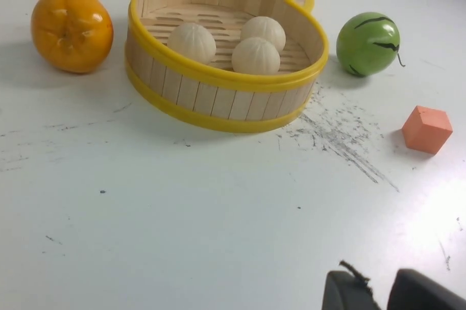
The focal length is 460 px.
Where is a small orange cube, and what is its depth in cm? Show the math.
Pixel: (427, 129)
Edges: (421, 151), (432, 109)
Span in pixels = sqrt((432 - 421)**2 + (151 - 109)**2) = 43 px
Real span ~ 4.7 cm
Depth = focal length * real span / span in pixels = 460 * 4.7 / 43 = 50.3 cm
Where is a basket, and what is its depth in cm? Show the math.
Pixel: (223, 100)
Edges: (125, 66), (323, 66)
Span in pixels = 323 - 125 = 198 px
Real span ~ 20.9 cm
Depth = focal length * real span / span in pixels = 460 * 20.9 / 198 = 48.6 cm
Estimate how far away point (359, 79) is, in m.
0.600
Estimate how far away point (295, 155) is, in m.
0.473
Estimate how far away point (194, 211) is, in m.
0.396
